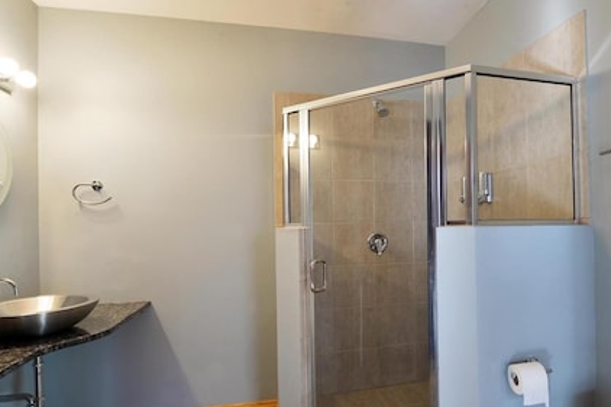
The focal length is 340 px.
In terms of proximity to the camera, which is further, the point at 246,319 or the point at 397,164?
the point at 246,319

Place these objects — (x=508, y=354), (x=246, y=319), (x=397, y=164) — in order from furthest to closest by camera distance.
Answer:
(x=246, y=319) > (x=397, y=164) > (x=508, y=354)

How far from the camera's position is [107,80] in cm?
241

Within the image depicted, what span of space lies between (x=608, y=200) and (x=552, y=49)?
2.55 ft

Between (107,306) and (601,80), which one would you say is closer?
(601,80)

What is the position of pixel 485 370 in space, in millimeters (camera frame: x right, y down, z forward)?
(703, 645, 1198)

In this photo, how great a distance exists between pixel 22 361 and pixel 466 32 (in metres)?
2.86

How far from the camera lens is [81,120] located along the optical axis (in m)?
2.38

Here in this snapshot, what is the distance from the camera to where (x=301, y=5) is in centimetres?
219

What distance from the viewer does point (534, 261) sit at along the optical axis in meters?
1.25

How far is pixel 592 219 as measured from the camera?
4.23 ft

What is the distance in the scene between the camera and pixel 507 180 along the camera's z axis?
1.54m

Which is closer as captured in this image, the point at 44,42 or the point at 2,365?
the point at 2,365

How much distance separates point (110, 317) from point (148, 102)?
1.31 meters

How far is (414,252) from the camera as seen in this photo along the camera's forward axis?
1685mm

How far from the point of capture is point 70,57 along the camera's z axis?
2408mm

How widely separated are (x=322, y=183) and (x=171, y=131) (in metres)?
1.05

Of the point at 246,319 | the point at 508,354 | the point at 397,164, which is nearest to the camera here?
the point at 508,354

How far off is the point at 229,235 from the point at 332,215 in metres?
0.72

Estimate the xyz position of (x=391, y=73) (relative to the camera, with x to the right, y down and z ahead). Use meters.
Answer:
(0.67, -0.96, 2.54)

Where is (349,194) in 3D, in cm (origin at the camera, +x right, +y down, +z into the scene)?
(31, -5, 220)

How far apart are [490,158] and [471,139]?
0.78 feet

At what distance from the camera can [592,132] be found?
1296mm
